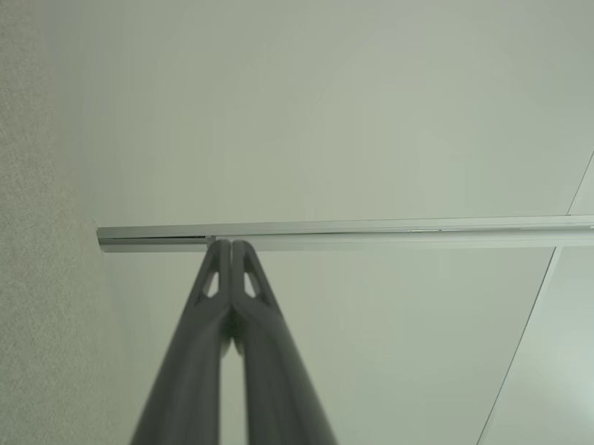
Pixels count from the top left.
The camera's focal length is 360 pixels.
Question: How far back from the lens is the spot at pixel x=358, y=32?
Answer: 19.5 in

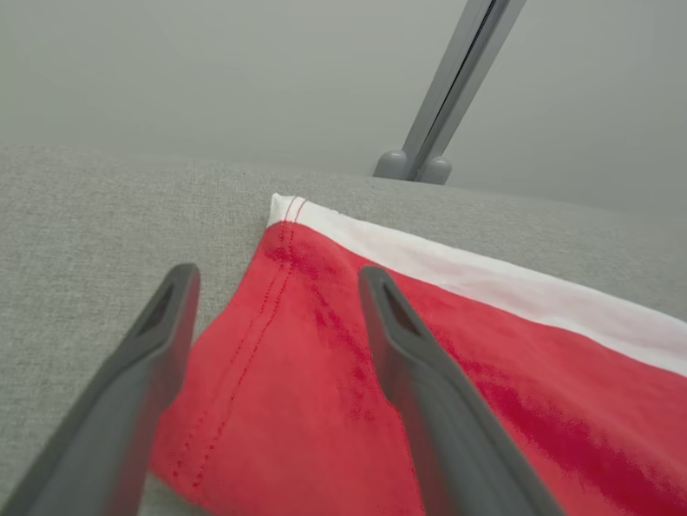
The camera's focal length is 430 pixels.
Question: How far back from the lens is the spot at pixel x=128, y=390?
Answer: 2.7 in

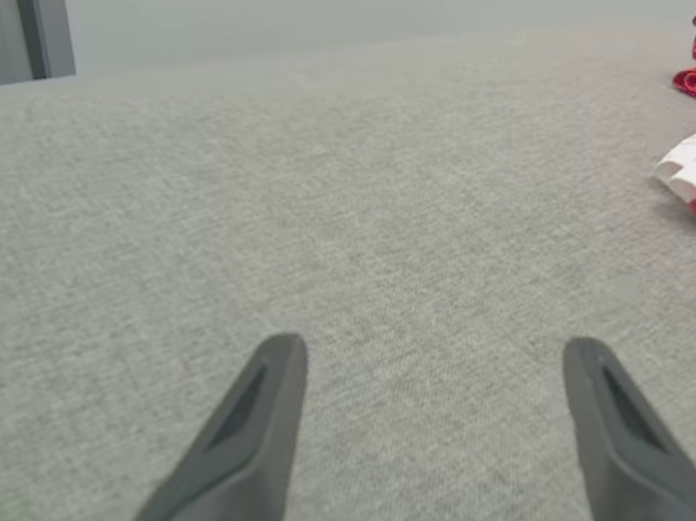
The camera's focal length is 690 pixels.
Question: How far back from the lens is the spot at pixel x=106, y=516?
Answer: 4.7 in

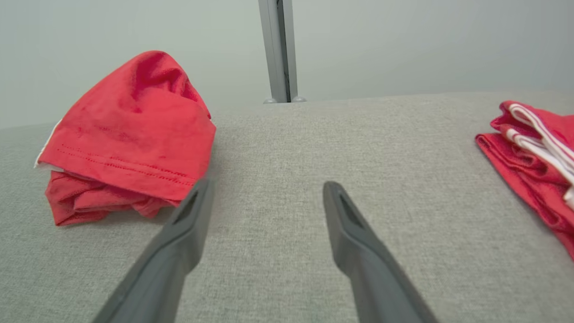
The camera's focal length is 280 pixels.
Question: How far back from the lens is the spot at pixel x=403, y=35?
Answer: 22.5 in

